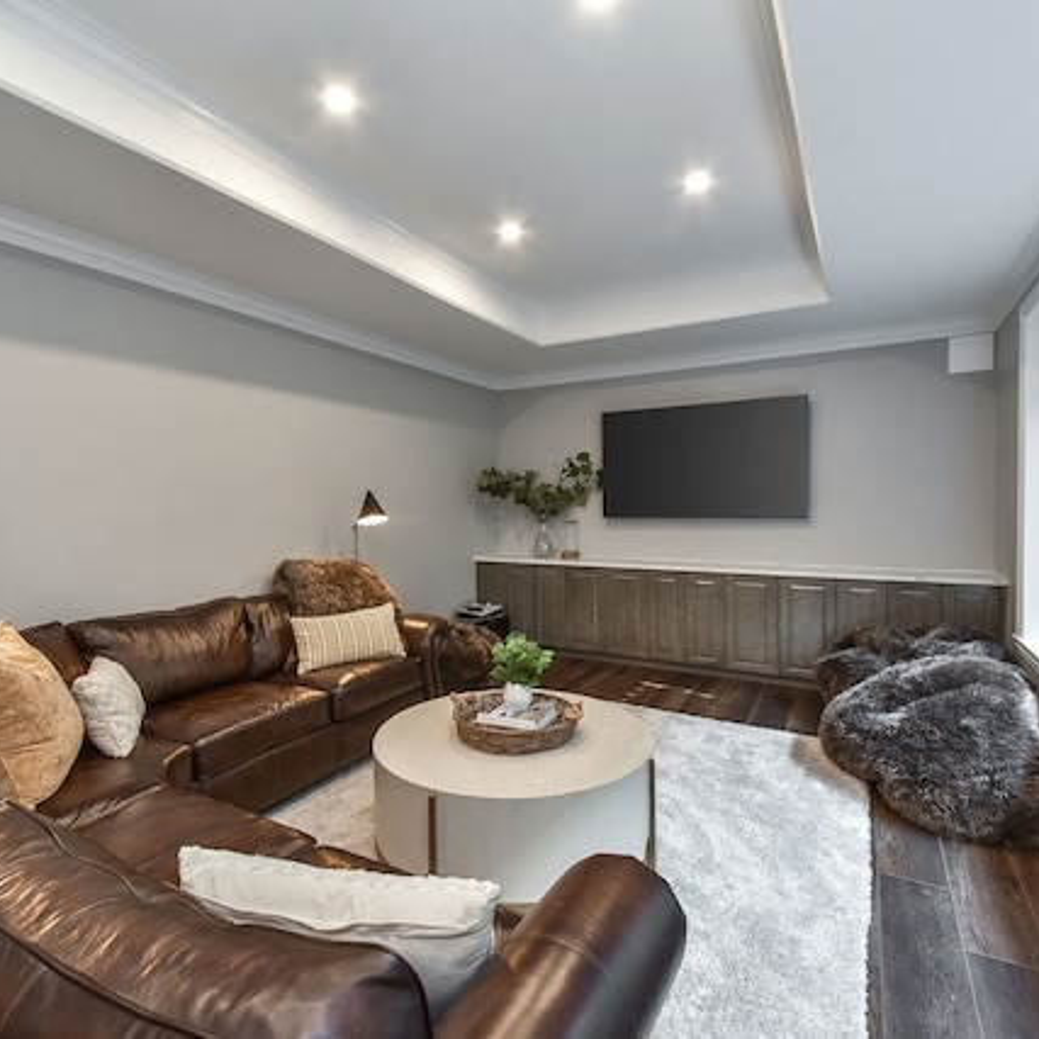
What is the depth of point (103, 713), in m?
2.281
